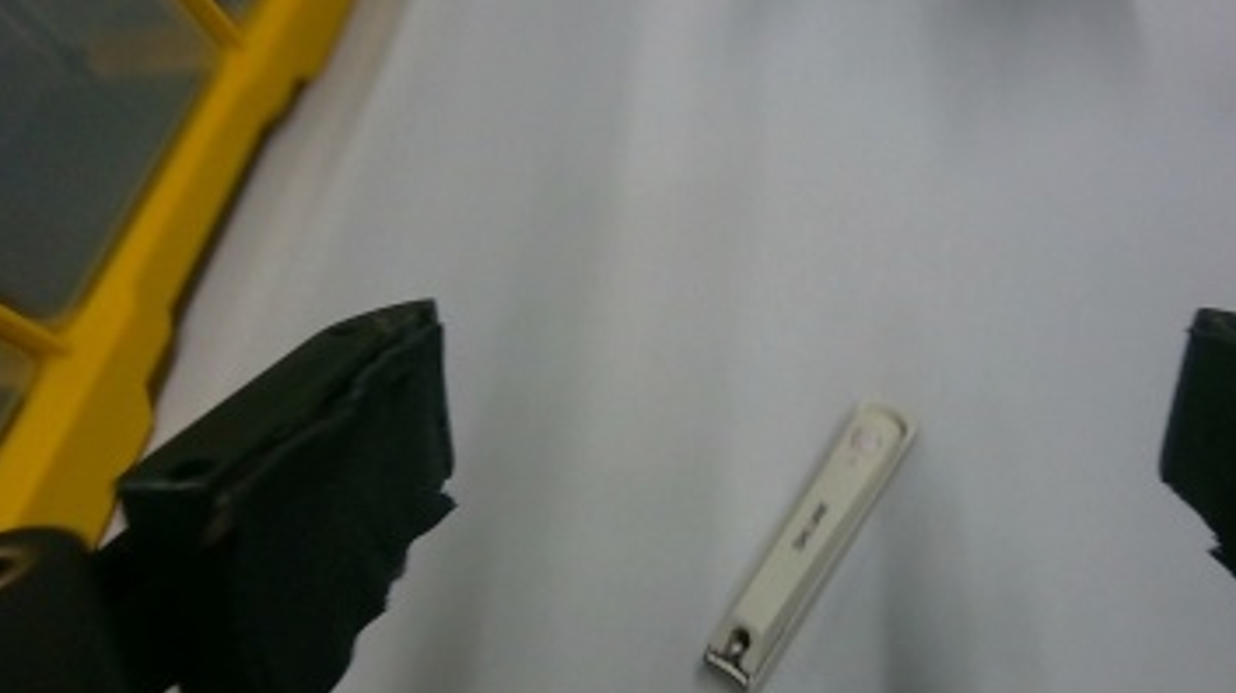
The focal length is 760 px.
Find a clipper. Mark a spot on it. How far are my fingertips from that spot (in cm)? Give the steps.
Where the fingertips would meet: at (800, 359), depth ≈ 11.4 cm
Clipper: at (810, 551), depth ≈ 15.8 cm
Forward = object depth − fingertip depth = 15.8 − 11.4 = 4.4 cm
Right of the fingertips ≈ 0.6 cm
Down from the fingertips ≈ 4.3 cm
Distance = √(forward² + right² + down²) = √(4.4² + 0.6² + 4.3²) = 6.2 cm
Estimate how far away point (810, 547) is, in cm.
15.9
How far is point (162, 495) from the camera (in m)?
0.056
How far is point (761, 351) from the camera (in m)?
0.201
